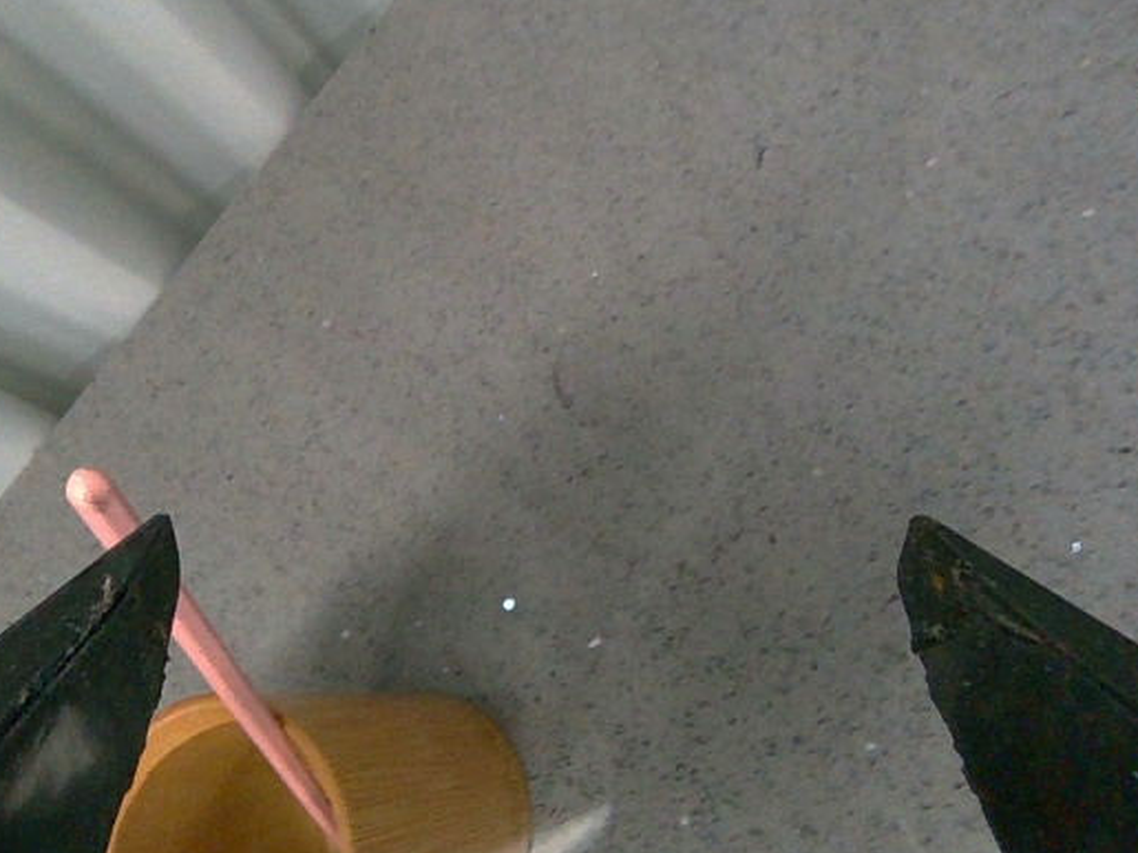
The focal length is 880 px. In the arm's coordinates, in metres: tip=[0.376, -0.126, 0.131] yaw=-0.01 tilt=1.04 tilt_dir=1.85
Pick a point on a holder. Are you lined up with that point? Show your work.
Holder: at (403, 785)
Going straight down, the gripper lands at: (773, 685)
Gap right in the image ≈ -0.086 m
Gap up in the image ≈ -0.031 m
Image right, in the arm's axes = (cos(yaw), sin(yaw)) = (cos(-0.01), sin(-0.01)) = (1.000, -0.010)
Image up, in the arm's axes = (-sin(yaw), cos(yaw)) = (0.010, 1.000)
Move = gap right · image right + gap up · image up = -0.086 · (1.000, -0.010) + (-0.031) · (0.010, 1.000) = (-0.086, -0.030) m
New position = tip + move = (0.376, -0.126) + (-0.086, -0.030) = (0.290, -0.156) m
Length of the move = √((-0.086)² + (-0.030)²) = 0.091 m
Lined up (within 0.02 m)? 0.091 ≥ 0.02, so no
